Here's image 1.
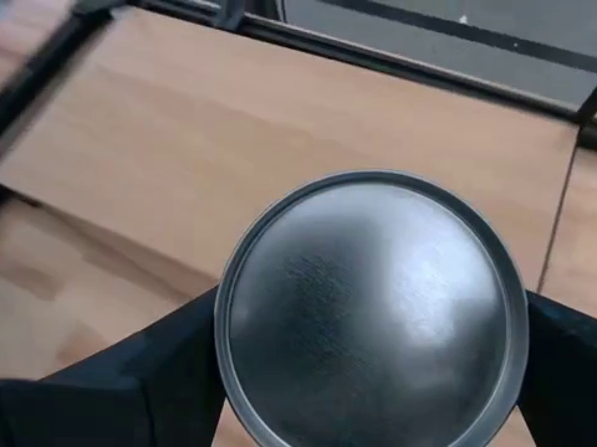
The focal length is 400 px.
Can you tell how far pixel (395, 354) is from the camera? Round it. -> 8 cm
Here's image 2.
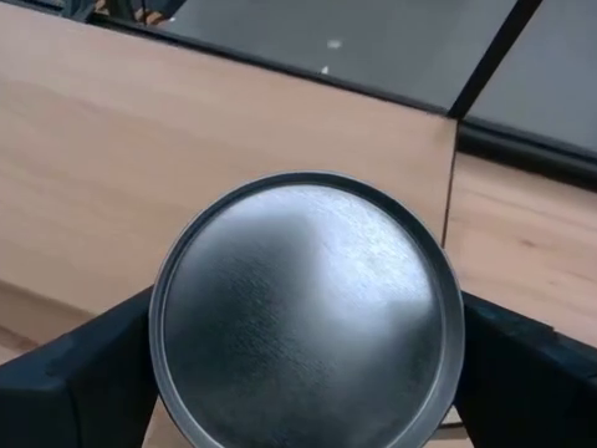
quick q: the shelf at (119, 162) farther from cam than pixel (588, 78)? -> no
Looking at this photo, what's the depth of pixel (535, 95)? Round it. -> 162 cm
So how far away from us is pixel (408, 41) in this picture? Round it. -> 171 cm
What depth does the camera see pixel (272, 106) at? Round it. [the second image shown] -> 27 cm
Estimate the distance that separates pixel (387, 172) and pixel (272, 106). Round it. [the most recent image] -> 9 cm
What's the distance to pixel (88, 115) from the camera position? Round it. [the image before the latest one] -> 35 cm
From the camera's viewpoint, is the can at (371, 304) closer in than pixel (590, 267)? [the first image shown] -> yes
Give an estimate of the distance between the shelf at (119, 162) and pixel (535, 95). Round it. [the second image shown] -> 177 cm
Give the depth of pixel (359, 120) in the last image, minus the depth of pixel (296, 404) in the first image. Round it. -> 19 cm
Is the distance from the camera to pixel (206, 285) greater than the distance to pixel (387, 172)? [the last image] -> no
